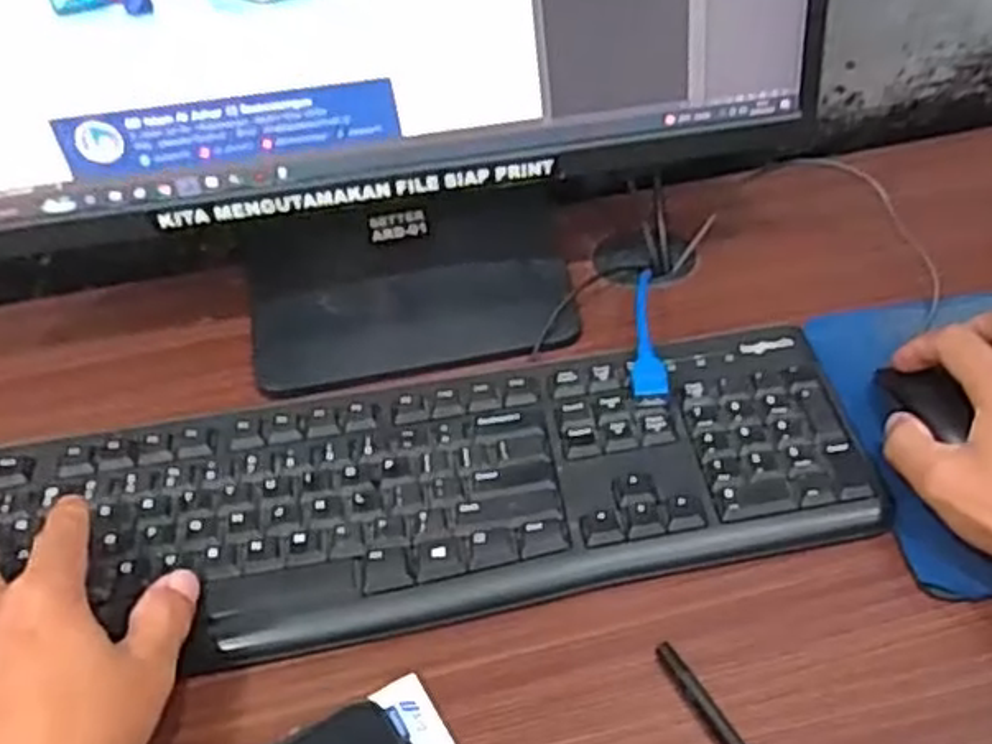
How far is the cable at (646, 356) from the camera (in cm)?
53.0
